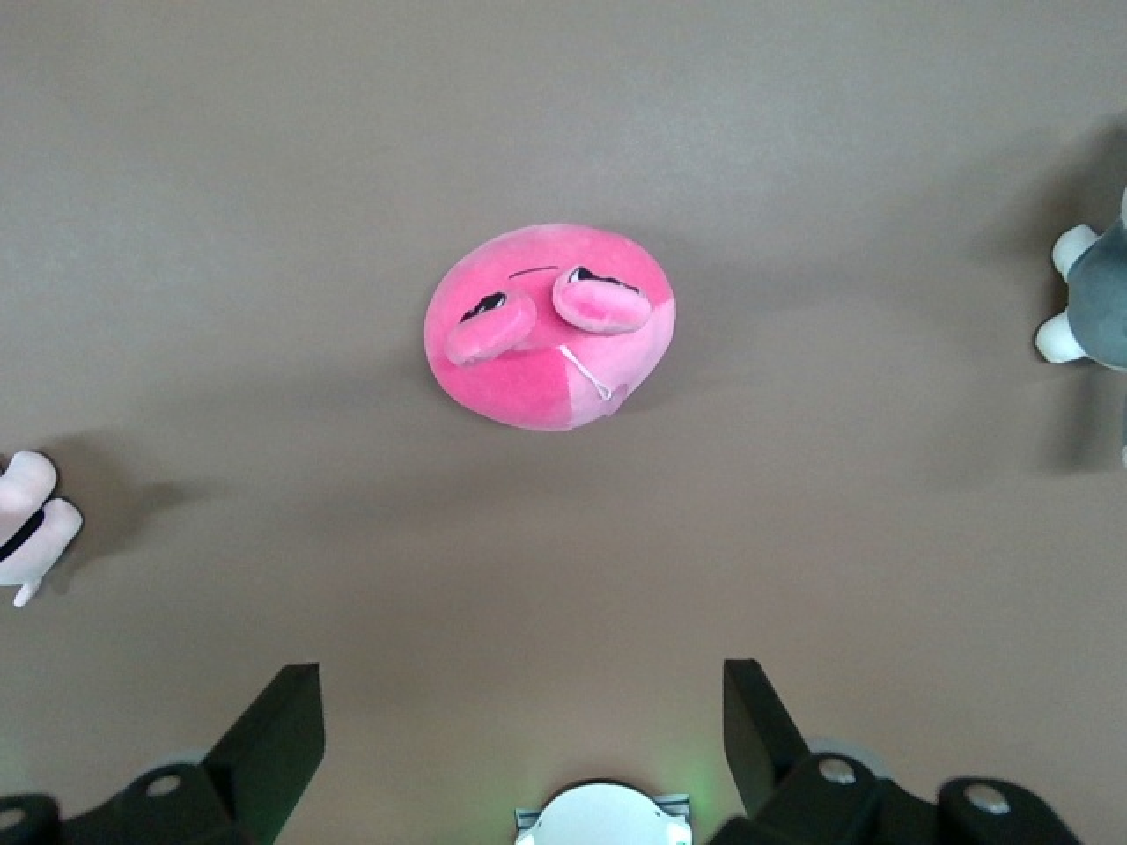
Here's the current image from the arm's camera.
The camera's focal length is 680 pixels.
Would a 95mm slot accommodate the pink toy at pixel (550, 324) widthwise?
No
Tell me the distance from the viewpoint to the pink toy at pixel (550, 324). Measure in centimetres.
44.0cm
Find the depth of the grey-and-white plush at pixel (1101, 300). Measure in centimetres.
50.0cm
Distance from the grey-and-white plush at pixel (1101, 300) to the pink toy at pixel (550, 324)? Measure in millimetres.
412mm
